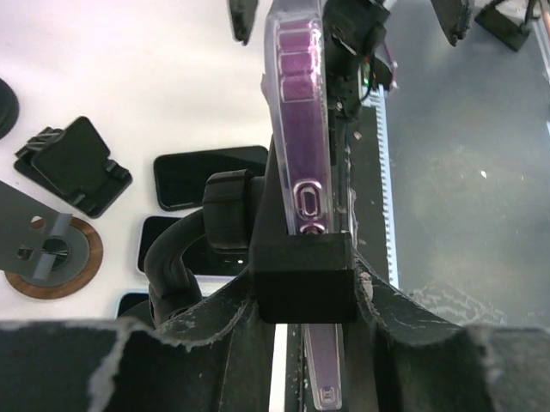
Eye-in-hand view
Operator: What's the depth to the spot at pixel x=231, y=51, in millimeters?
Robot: 583
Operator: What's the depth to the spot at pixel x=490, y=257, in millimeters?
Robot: 520
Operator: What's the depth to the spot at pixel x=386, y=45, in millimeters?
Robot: 646
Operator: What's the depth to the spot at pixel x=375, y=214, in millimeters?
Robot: 516
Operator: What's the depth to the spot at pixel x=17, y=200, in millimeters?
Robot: 348
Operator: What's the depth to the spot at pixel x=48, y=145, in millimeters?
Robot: 375
